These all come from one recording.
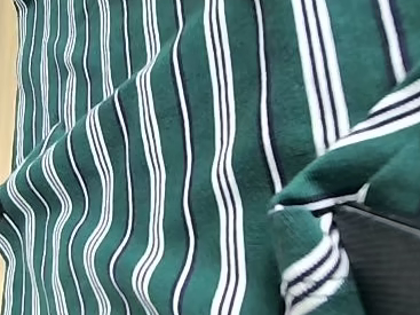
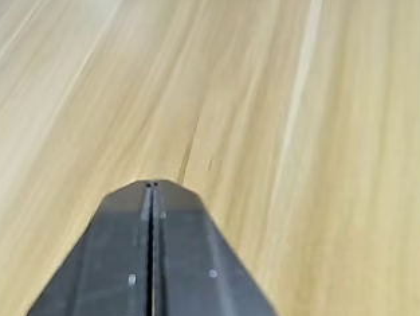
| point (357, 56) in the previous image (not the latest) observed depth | 10 cm |
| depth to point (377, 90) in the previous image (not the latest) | 9 cm |
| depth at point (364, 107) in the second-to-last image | 9 cm |
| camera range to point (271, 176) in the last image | 15 cm |
